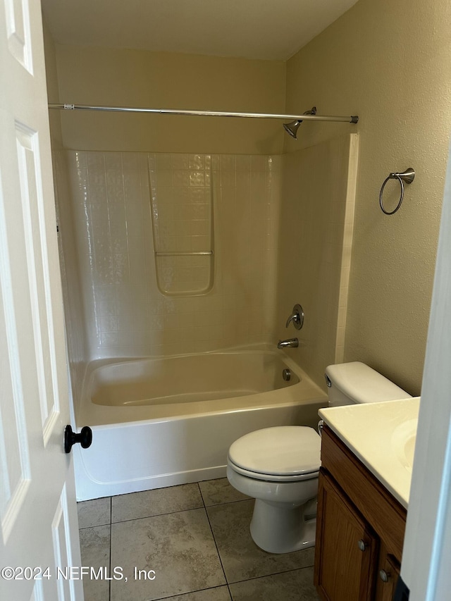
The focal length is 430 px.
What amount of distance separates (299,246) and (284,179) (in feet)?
1.88

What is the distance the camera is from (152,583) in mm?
1681

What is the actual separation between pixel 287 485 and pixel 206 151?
7.03 ft

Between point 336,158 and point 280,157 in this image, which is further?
point 280,157

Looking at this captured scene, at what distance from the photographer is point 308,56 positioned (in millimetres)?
2504

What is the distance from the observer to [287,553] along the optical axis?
182 cm

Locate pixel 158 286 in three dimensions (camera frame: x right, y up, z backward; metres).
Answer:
(-0.47, 0.10, -2.99)

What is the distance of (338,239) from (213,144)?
4.02 feet

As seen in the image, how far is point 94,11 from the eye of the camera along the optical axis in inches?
82.6

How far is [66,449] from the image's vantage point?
97 centimetres

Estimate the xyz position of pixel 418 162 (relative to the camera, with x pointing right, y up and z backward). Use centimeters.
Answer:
(73, 52, -162)

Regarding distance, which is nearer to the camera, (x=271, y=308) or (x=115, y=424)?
(x=115, y=424)

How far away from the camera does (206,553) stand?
1.82 meters

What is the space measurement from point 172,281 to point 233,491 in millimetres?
1441

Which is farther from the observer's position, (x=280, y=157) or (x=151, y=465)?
(x=280, y=157)

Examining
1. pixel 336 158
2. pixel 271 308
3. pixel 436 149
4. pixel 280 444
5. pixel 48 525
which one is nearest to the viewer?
pixel 48 525

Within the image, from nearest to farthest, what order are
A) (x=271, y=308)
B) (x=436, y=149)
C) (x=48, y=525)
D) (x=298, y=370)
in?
(x=48, y=525) → (x=436, y=149) → (x=298, y=370) → (x=271, y=308)

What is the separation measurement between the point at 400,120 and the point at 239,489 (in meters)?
1.61

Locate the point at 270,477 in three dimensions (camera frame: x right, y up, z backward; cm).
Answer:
(17, -69, -167)

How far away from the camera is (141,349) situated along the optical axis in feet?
9.98

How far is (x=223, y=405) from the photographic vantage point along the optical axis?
2.30 meters

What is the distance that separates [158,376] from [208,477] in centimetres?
92

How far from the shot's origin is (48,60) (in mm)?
2307
